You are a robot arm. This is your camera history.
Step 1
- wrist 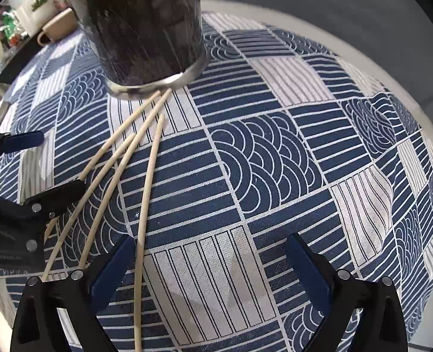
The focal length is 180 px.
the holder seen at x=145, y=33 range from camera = 9.6 cm.
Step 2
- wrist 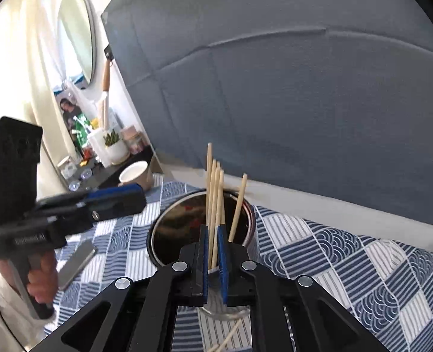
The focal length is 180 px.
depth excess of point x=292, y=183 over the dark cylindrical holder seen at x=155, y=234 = 19.6 cm.
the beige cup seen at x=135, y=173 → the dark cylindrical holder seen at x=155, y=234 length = 39.2 cm.
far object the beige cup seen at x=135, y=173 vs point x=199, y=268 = The beige cup seen at x=135, y=173.
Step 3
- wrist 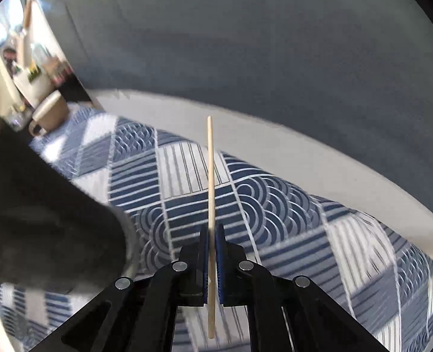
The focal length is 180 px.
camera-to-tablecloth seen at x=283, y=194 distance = 17.1 cm.
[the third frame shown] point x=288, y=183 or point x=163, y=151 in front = Point x=288, y=183.
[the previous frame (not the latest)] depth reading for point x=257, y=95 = 29.6 cm.
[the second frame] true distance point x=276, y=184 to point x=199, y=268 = 35.7 cm.
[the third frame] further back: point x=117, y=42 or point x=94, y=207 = Point x=117, y=42.
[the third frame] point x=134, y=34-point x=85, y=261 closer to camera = Point x=85, y=261.
